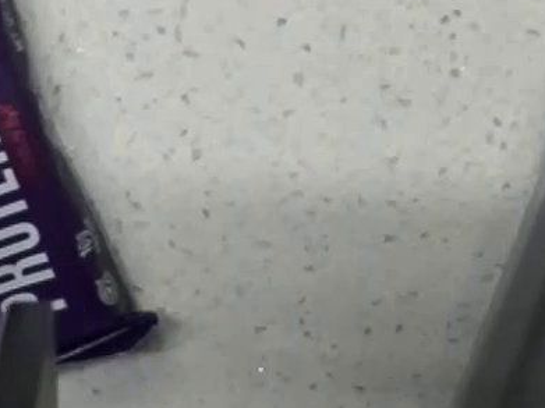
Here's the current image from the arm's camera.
| d(pixel (53, 226), pixel (248, 286)) (millimeters) | 60 |
| camera range to pixel (53, 226) (millimeters) | 256 |
| pixel (358, 126) depth estimate (millimeters) | 279 |
